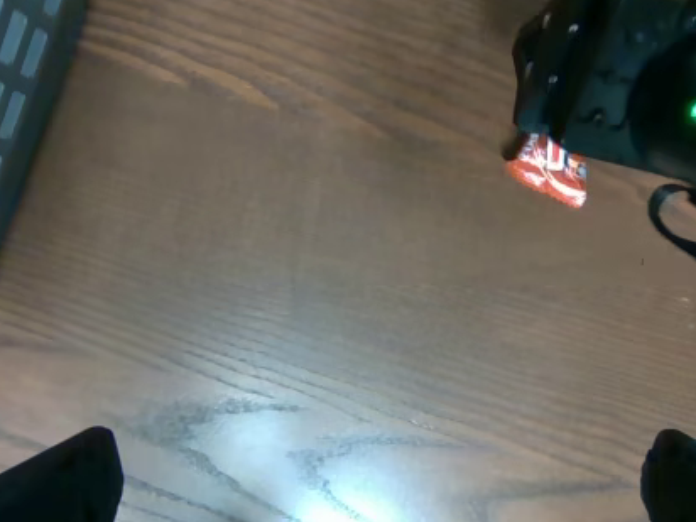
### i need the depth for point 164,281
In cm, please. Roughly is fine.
36 centimeters

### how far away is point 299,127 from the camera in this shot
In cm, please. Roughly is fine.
36 centimeters

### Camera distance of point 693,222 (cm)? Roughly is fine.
35 centimeters

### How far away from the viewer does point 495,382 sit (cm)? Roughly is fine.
36 centimeters

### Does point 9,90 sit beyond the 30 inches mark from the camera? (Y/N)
N

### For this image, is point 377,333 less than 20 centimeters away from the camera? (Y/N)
N

